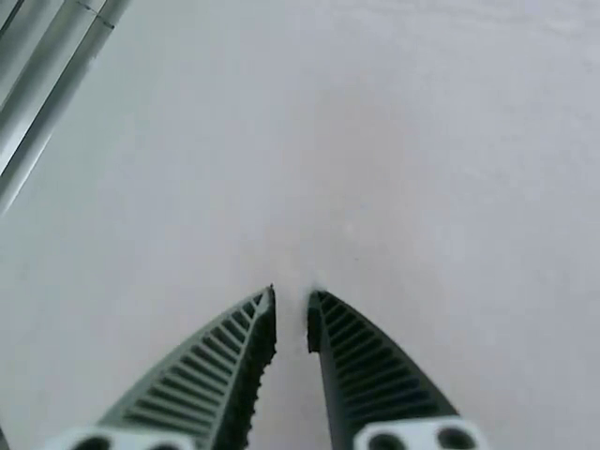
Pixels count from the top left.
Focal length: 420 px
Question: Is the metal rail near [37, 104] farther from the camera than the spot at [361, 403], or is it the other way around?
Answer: The metal rail near [37, 104]

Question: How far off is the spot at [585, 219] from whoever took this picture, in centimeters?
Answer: 12.2 cm

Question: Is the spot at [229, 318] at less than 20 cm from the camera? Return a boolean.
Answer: True

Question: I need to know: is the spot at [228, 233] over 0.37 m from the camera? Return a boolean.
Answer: False

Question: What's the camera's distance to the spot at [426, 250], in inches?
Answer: 5.7 in

